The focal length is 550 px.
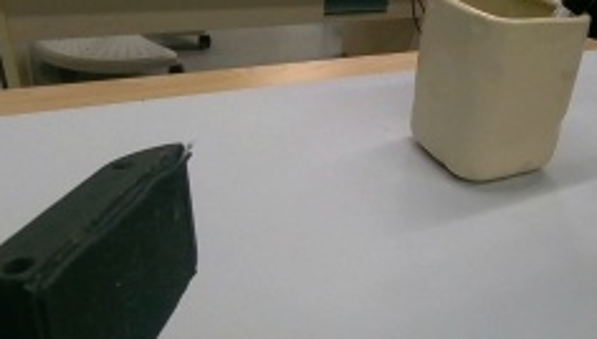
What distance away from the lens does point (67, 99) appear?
0.47 meters

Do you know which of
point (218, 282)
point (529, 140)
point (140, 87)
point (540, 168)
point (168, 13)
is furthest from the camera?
point (168, 13)

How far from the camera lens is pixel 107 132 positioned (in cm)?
37.8

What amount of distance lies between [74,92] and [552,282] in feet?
1.29

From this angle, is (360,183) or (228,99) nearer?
(360,183)

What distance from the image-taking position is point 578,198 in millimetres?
323

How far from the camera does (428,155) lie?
364 millimetres

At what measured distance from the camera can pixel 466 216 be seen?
12.07 inches

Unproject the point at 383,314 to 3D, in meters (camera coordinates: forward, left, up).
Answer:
(0.243, -0.038, -0.064)

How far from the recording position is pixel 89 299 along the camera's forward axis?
7.1 centimetres

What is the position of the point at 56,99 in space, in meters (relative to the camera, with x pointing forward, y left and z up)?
(0.465, 0.186, 0.056)

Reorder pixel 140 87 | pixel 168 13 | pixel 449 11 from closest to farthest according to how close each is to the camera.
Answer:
pixel 449 11, pixel 140 87, pixel 168 13

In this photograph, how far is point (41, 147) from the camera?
0.36 m

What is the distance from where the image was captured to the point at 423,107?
34.6cm

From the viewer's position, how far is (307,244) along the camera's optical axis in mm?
284

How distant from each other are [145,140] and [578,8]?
0.28 metres

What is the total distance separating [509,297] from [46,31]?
135.4 cm

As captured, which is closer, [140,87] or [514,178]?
[514,178]

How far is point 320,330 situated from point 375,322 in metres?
0.02

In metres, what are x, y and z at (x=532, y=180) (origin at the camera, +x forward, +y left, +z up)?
(0.340, -0.152, -0.008)

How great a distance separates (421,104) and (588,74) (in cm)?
27.2

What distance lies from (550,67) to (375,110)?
15.4cm
